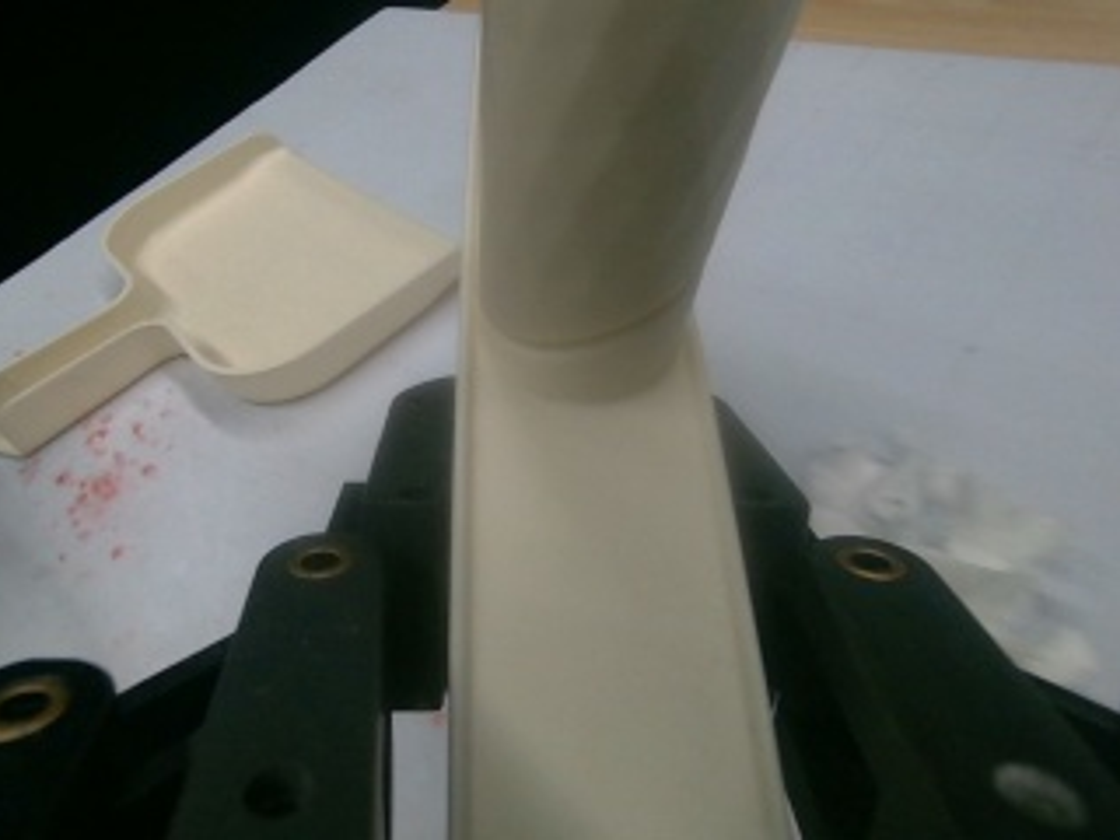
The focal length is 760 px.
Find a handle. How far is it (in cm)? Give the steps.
Location: (15, 411)
Edges: (44, 347), (84, 412)
Apparent span = √((84 − 44)² + (412 − 347)²) = 76 px
Real span ≈ 3.0 cm
Distance from the camera = focal length × real span / apparent span = 760 × 3.0 / 76 = 30.0 cm
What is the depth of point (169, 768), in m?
0.064
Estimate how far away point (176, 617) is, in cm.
21.6
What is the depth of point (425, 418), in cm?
9.7
